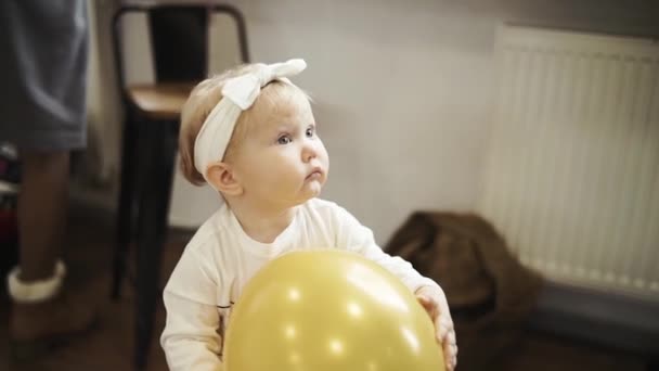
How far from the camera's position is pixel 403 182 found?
76.8 inches

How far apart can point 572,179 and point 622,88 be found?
0.76ft

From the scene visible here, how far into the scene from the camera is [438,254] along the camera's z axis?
1749 millimetres

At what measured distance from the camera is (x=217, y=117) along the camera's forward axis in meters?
0.84

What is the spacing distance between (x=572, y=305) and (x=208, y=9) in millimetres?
1185

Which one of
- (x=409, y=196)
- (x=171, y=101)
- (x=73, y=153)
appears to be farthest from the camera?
(x=73, y=153)

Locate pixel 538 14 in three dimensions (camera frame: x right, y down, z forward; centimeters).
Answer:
(48, -39, 172)

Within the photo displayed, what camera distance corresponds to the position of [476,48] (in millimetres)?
1790

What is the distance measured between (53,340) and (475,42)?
4.07ft

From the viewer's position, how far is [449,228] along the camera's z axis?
1.79 m

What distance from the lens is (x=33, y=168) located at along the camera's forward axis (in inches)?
66.1

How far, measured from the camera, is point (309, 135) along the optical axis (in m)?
0.88

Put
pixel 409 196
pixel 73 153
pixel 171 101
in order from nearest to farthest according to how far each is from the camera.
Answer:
pixel 171 101
pixel 409 196
pixel 73 153

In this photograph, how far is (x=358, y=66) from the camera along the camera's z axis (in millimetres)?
1909

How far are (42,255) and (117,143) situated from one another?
67cm

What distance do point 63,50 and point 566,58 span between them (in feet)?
3.58

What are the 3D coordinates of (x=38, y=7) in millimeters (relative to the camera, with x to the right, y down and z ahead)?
(-595, -364, 1521)

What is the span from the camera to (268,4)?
1.96 meters

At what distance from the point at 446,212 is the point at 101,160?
117 centimetres

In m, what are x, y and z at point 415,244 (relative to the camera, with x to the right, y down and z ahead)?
(0.21, 0.14, 1.81)

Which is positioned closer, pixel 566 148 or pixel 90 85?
pixel 566 148

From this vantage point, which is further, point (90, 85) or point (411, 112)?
point (90, 85)

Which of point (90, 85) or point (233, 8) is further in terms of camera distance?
point (90, 85)
